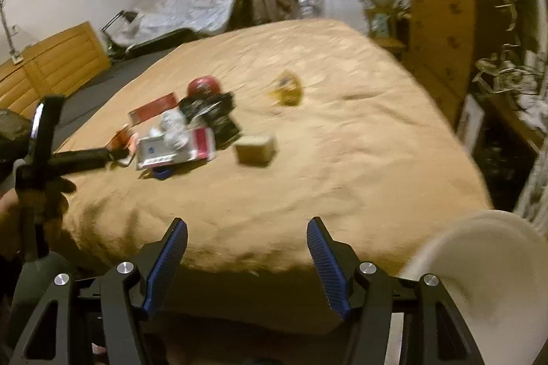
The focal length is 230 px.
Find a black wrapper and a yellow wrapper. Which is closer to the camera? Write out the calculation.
Black wrapper: at (219, 115), depth ~ 41.1 cm
Yellow wrapper: at (287, 90), depth ~ 45.9 cm
Compare the depths: 41.1 < 45.9
Answer: black wrapper
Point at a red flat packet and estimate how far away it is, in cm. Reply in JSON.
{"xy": [152, 109], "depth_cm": 59.2}
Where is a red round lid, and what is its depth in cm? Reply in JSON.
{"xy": [204, 86], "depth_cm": 51.7}
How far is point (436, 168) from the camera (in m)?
0.258
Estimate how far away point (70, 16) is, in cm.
133.5
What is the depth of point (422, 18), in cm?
103.6
